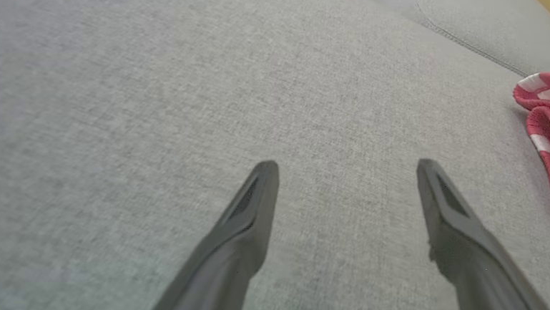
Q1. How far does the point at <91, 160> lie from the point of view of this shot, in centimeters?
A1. Roughly 13.5 centimeters.

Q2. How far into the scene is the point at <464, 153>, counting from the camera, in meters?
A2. It's 0.190 meters away.

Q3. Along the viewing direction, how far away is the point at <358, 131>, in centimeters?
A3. It's 17.9 centimeters away.

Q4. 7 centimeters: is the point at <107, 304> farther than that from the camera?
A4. Yes

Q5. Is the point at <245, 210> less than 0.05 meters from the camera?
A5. No

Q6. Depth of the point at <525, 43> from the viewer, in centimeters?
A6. That's 53.9 centimeters.

